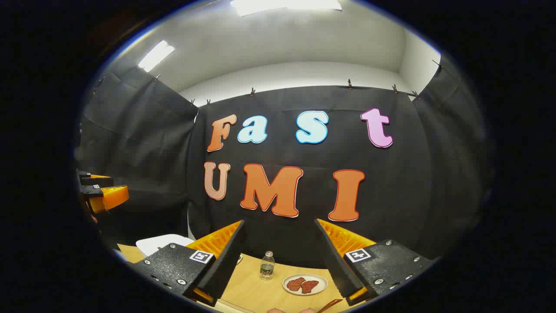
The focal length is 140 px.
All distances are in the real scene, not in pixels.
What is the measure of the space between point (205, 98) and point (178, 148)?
825mm

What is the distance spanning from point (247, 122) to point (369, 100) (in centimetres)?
85.9

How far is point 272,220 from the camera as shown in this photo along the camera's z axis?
711 millimetres

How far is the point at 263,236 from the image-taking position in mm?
702

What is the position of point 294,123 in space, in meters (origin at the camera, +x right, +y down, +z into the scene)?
(0.093, -0.249, 0.818)

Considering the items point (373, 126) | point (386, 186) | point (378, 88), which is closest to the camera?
point (386, 186)

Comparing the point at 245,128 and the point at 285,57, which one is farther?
the point at 285,57

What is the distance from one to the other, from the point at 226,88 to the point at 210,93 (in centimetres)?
25.8

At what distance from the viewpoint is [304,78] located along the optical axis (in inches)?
41.11

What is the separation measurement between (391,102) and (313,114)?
586mm

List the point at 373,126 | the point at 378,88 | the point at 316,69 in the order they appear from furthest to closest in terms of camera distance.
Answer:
the point at 316,69 → the point at 378,88 → the point at 373,126

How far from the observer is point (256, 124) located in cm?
90.8

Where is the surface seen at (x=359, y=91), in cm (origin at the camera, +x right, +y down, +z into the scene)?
(55.0, -53.6, 74.0)

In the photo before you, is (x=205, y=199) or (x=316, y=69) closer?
(x=205, y=199)

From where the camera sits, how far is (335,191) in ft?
2.12

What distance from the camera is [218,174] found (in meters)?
0.92

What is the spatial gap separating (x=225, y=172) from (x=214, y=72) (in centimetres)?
166.2

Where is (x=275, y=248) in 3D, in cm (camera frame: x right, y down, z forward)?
(-2.1, 58.3, 65.6)

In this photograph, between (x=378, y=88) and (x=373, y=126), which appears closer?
(x=373, y=126)

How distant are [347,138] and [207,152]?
100.9 centimetres

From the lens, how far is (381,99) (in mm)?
673

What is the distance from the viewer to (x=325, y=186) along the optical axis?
26.29 inches

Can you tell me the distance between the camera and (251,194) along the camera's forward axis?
784 mm
